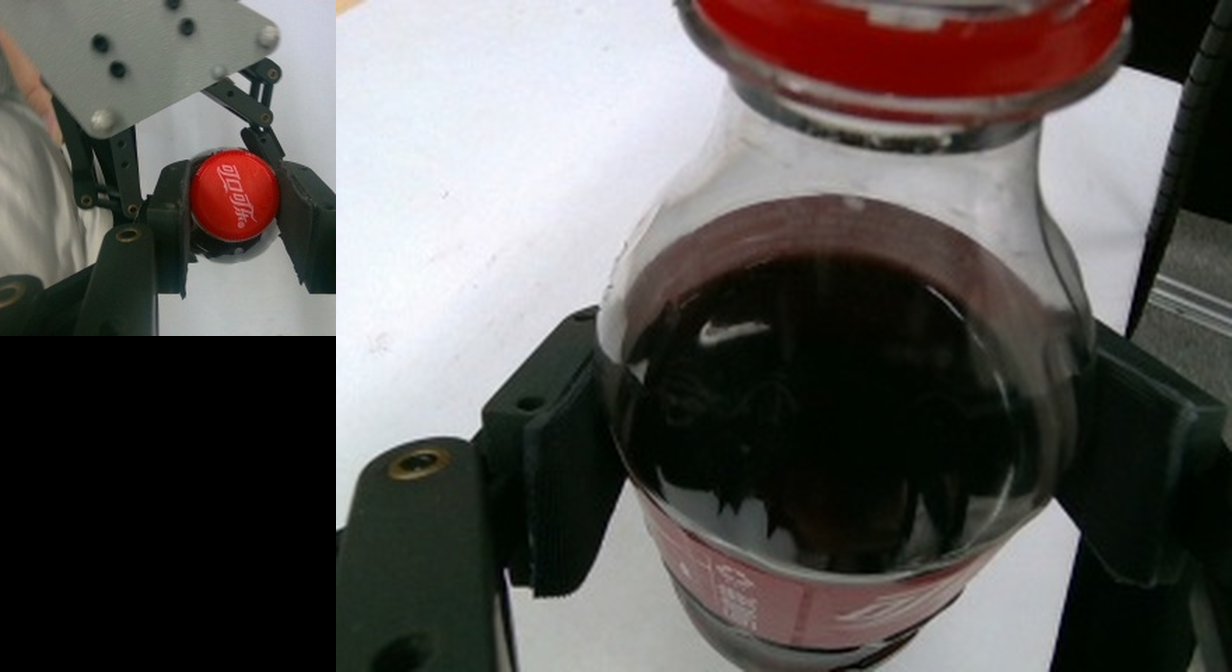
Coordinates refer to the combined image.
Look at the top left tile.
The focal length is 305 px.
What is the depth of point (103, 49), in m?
0.100
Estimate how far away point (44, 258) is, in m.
0.286
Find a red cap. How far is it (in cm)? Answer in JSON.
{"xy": [232, 194], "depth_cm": 9.7}
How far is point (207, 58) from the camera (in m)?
0.106
